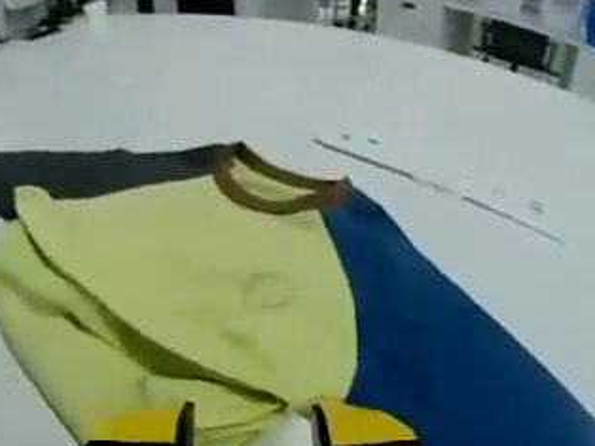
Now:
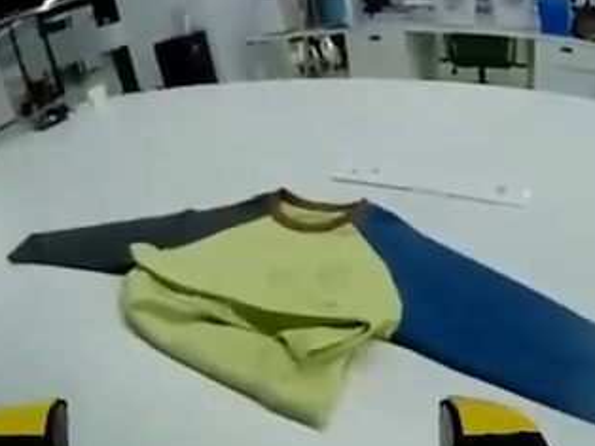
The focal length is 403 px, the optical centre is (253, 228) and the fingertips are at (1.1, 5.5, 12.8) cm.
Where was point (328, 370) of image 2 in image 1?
out of view
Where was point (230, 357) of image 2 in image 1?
[75, 388]
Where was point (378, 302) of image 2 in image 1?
[320, 354]
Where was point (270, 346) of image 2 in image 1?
[132, 387]
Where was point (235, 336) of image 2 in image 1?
[97, 356]
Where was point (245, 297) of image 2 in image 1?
[118, 300]
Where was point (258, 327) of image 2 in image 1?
[129, 352]
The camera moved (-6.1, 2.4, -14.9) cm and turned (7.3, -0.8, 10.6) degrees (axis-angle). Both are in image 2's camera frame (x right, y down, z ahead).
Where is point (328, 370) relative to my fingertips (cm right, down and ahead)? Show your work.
Same point in image 1: out of view, so can't triangulate
Estimated depth: about 31.0 cm
Right of the camera: about 6.1 cm
Down from the camera: about 11.6 cm
From the fingertips = (right, down, depth) - fingertips = (6.1, 11.6, 31.0) - (1.1, 5.5, 12.8) = (5.0, 6.1, 18.2) cm
Would closing now pinch that exact spot? no
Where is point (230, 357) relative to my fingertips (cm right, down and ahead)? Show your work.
Same point in image 1: (75, 388)
Lens distortion: too large to triangulate
Estimated depth: about 34.7 cm
Right of the camera: about -2.1 cm
Down from the camera: about 11.5 cm
From the fingertips = (right, down, depth) - fingertips = (-2.1, 11.5, 34.7) - (1.1, 5.5, 12.8) = (-3.2, 6.0, 21.9) cm
Would closing now pinch that exact spot? no
